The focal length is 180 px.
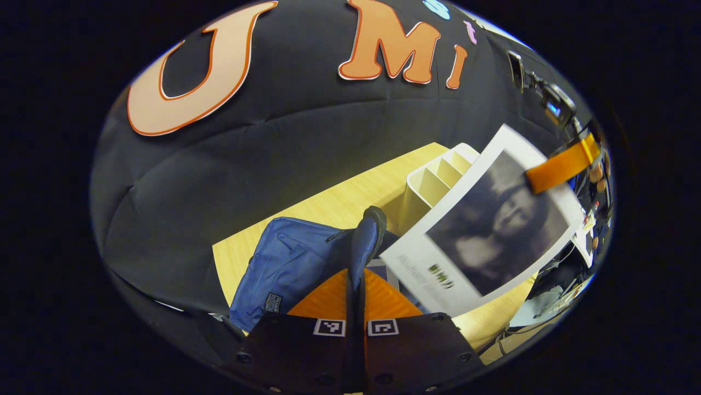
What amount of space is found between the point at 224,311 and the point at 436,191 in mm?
789

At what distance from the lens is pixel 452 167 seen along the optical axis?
1.297 feet

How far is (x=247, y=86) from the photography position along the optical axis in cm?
20.1

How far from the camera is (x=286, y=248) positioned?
34.0 centimetres

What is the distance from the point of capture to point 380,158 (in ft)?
2.11

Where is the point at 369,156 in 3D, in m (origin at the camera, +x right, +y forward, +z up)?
(0.072, 0.590, 0.175)

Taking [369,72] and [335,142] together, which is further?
[335,142]

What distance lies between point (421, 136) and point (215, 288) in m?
1.06

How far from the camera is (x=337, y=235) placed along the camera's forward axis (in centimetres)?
36.5

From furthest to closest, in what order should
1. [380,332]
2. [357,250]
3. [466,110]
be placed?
[466,110], [357,250], [380,332]

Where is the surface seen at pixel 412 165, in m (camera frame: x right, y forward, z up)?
(0.263, 0.685, 0.168)

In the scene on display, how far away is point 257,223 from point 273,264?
0.22 m

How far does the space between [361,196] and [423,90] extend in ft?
1.61

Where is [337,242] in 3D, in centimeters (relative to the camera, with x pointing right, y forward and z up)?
(-2.4, 35.1, -9.7)

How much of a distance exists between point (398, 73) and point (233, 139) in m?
0.45

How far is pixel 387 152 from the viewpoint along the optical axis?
641 millimetres

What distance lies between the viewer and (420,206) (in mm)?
338

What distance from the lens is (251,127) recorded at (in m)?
0.27

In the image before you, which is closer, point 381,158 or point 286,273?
point 286,273

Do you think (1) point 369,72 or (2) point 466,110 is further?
(2) point 466,110

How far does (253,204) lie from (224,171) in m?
0.15

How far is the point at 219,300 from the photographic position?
14.87 inches

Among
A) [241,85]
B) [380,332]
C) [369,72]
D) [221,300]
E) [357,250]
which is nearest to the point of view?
[380,332]
